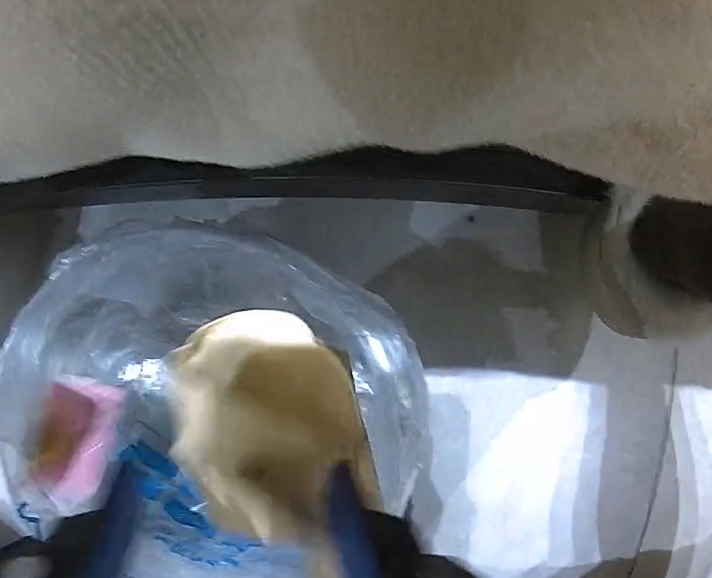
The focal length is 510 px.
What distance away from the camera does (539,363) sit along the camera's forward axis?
13.76 inches

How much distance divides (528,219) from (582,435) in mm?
162

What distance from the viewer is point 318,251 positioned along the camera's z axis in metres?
0.353

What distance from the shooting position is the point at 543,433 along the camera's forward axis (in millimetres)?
348

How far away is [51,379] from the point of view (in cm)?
26.0

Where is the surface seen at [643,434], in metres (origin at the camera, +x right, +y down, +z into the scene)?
(0.237, 0.102, 0.346)

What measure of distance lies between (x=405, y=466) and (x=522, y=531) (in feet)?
0.576

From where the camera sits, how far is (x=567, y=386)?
34.9cm

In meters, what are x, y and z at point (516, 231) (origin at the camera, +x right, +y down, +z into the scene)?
(0.116, -0.042, 0.351)

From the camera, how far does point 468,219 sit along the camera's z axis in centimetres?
35.2

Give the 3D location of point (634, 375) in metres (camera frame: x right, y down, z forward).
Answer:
(0.221, 0.057, 0.347)

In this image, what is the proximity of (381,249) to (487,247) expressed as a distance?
0.076 m

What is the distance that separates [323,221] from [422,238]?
7.0cm

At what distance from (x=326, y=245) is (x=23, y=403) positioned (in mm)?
224

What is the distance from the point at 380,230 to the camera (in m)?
0.354

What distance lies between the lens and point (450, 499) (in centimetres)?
34.6

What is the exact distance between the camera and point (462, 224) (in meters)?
0.352

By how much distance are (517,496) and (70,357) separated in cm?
32.9
